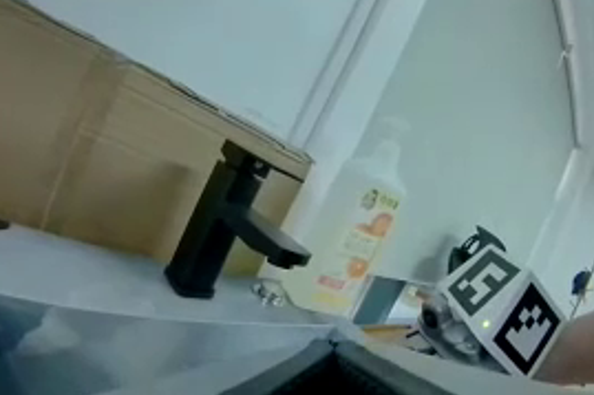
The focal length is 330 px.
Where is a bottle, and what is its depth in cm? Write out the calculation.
Pixel: (365, 197)
Edge pixels: (326, 201), (388, 233)
Apparent size = sqrt((388 - 326)^2 + (233 - 201)^2) = 70 px
True size ≈ 10.2 cm
Distance = focal length * true size / apparent size = 330 * 10.2 / 70 = 48.1 cm
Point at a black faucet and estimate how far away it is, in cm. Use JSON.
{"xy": [224, 217], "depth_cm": 30.8}
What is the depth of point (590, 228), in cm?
332.5
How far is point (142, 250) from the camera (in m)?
0.375
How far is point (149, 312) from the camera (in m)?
0.269
